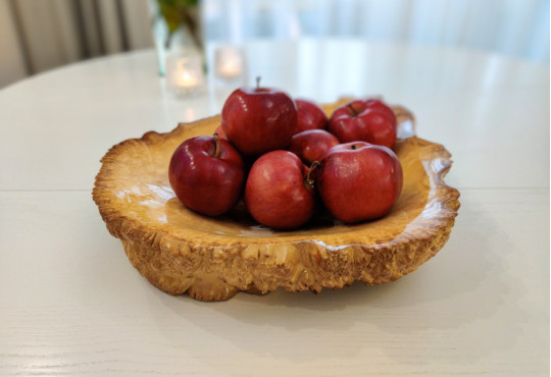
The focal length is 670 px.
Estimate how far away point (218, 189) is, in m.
0.622
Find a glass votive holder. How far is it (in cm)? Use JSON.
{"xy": [185, 75], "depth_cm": 109.5}
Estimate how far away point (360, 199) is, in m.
0.604
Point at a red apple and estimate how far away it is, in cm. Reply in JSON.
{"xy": [359, 181], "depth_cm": 60.2}
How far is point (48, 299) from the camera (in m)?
0.612
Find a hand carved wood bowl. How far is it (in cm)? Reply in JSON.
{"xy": [258, 247], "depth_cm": 54.3}
